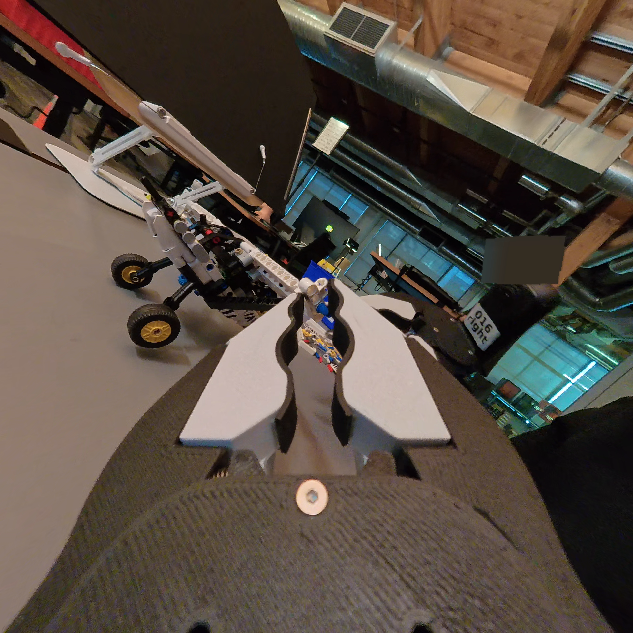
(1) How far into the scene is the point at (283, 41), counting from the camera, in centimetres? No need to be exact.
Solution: About 48 centimetres
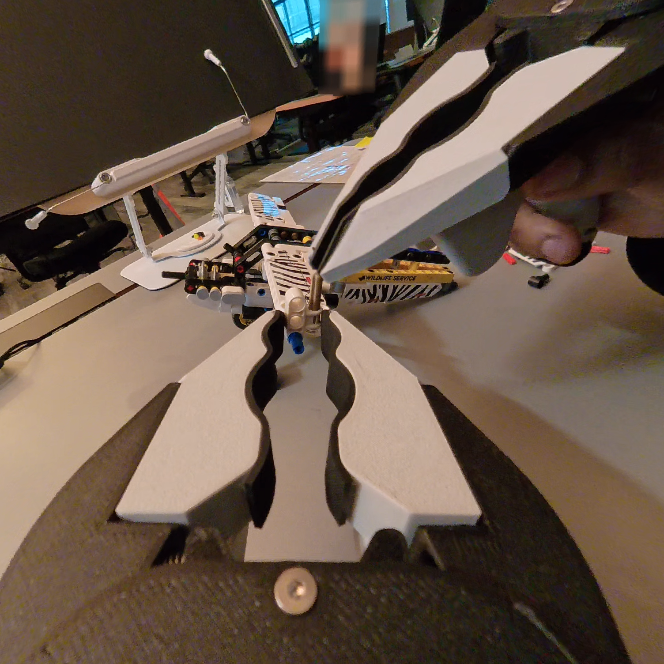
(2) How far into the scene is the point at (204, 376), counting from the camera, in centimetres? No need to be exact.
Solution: About 9 centimetres
